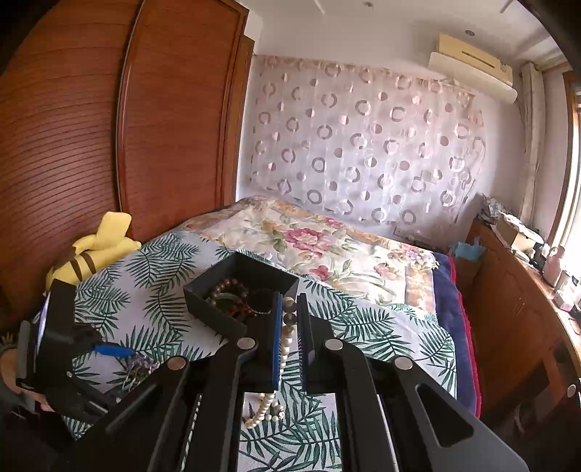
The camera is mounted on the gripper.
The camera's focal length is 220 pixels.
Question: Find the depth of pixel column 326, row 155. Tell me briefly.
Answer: Close to 6.5 ft.

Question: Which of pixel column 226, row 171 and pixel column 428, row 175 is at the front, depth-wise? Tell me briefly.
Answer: pixel column 226, row 171

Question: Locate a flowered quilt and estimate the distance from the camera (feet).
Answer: column 309, row 240, 4.0 ft

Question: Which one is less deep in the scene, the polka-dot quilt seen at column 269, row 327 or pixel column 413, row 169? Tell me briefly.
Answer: This image doesn't seem to have a polka-dot quilt in it.

